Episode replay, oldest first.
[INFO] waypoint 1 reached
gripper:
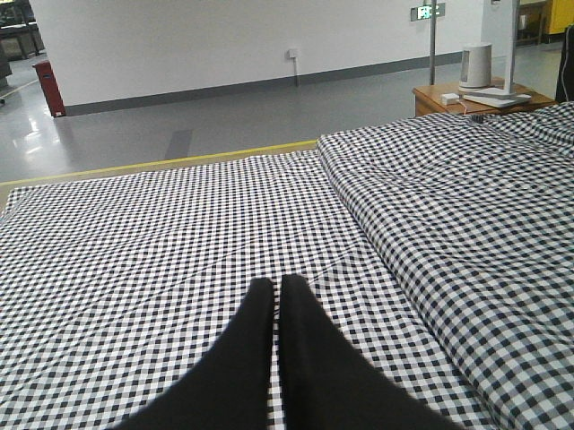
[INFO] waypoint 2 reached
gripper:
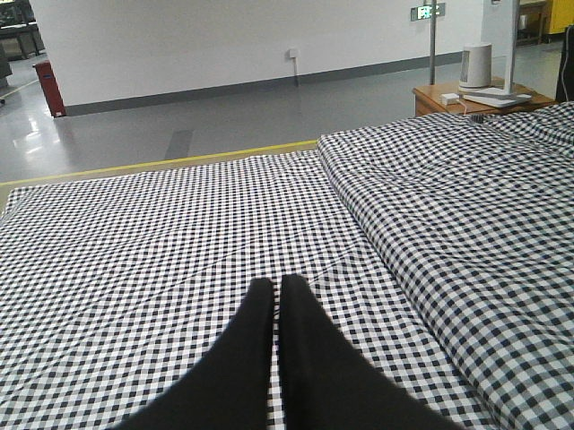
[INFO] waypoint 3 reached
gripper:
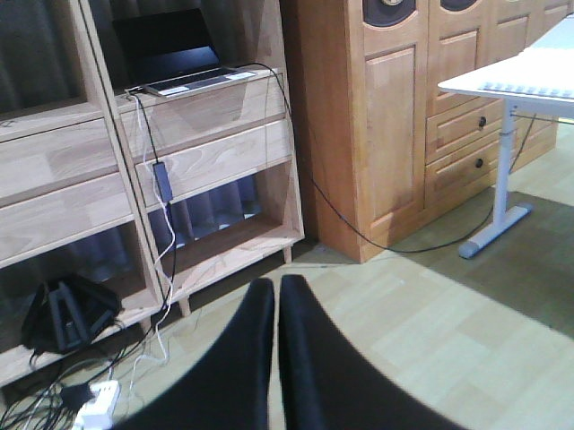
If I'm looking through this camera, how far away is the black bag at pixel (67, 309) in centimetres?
The camera is 133.5 cm from the black bag at pixel (67, 309).
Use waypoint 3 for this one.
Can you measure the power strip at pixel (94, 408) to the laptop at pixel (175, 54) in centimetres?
~106.3 cm
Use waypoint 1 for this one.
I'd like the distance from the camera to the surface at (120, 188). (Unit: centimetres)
Its depth is about 143.5 cm.
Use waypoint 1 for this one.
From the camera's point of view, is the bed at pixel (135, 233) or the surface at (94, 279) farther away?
The bed at pixel (135, 233) lies farther out.
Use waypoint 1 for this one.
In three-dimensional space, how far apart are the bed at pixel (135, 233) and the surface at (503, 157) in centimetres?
They're about 91.8 cm apart.
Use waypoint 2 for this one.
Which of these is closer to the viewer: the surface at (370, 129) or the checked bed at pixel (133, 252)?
That's the checked bed at pixel (133, 252).
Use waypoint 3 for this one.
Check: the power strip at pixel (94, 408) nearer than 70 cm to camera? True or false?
false
